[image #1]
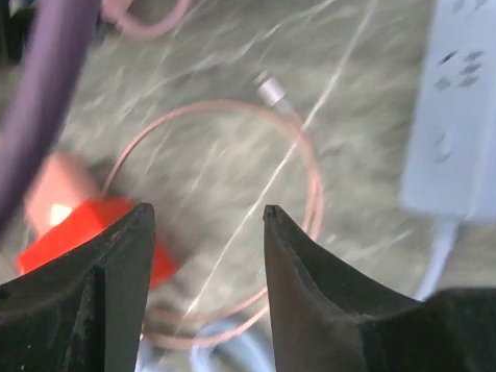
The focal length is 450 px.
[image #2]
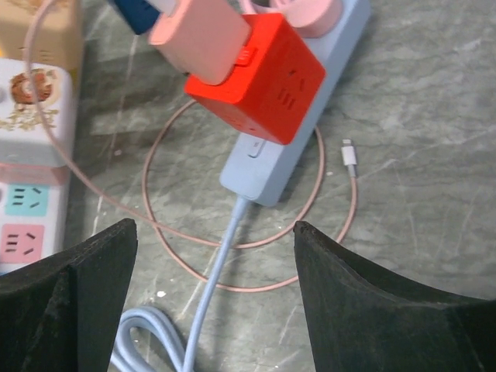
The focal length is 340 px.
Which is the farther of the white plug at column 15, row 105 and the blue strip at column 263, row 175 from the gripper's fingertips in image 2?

the white plug

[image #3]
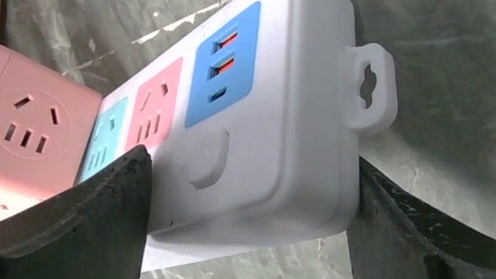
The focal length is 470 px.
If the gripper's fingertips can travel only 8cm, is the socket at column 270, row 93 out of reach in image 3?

nope

